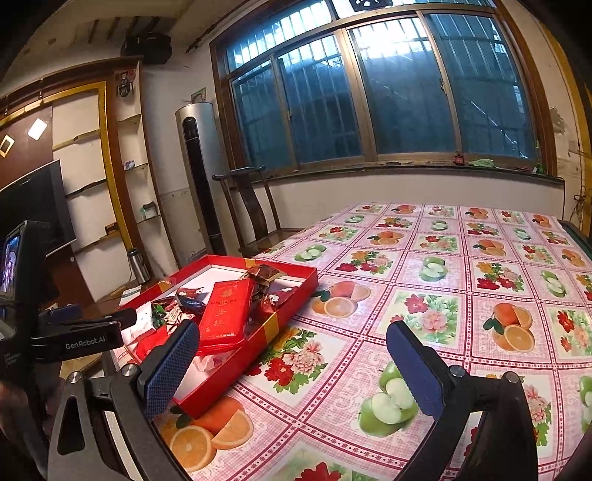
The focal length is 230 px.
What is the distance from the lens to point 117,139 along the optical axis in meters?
1.322

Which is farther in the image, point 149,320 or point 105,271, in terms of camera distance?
point 105,271

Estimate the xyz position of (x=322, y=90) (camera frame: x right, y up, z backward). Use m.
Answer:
(0.236, 1.317, -1.455)

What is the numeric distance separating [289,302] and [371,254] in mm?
224

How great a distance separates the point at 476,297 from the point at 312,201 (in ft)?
5.194

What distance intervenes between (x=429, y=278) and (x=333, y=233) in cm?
29.3

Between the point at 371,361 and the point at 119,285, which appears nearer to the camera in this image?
the point at 371,361

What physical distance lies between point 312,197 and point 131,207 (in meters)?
1.536

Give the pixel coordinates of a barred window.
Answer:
[389, 93]

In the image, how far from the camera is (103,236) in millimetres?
1462

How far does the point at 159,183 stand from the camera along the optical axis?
179.5 centimetres

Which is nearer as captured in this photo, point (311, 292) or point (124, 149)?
point (311, 292)

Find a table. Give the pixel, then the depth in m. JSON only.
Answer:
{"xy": [444, 281], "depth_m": 0.286}

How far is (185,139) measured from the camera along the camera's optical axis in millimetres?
1620

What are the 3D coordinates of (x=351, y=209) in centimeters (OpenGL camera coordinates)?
(20.5, 15.9, -75.7)

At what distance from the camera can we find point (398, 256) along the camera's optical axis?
0.392 m

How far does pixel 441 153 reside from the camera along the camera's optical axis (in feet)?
3.562

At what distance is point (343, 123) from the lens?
1491 millimetres

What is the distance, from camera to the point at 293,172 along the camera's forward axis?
1808 mm
